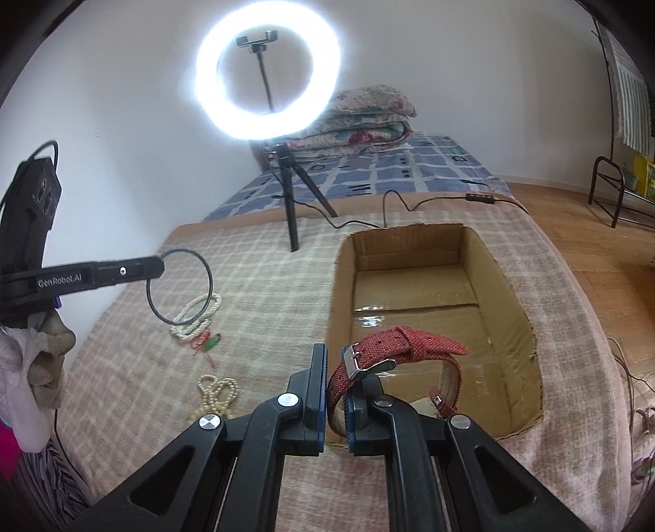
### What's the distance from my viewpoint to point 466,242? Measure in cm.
around 29.1 cm

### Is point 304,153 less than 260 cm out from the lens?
yes

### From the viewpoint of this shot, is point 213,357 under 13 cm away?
no

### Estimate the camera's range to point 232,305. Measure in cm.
around 36.9 cm

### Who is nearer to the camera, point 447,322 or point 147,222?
point 447,322

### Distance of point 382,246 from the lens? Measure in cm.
around 33.0 cm

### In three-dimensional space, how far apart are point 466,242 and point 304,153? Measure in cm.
around 101.9 cm

